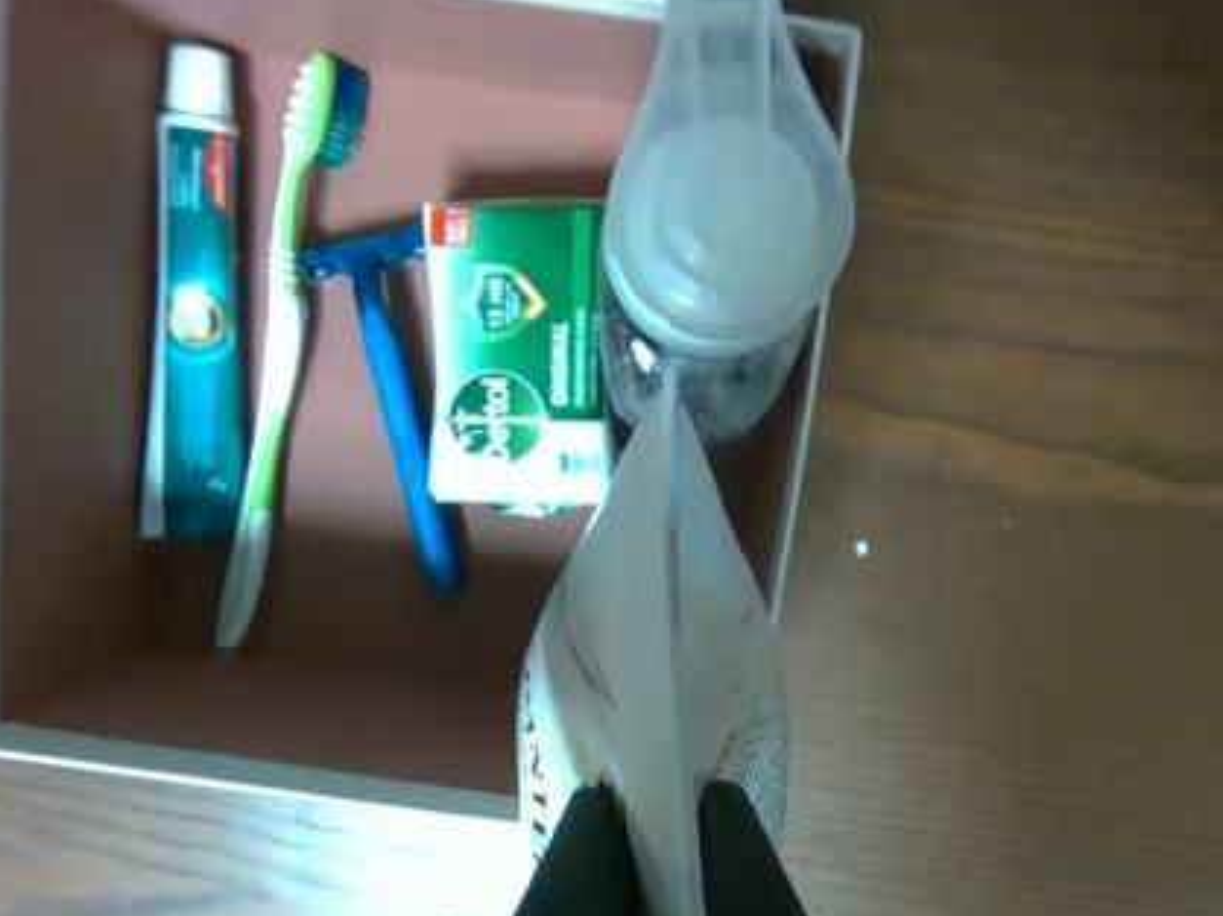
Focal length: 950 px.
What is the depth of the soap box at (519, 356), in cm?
27.0
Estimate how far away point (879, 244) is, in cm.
29.4
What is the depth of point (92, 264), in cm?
25.4
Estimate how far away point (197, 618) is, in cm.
31.1
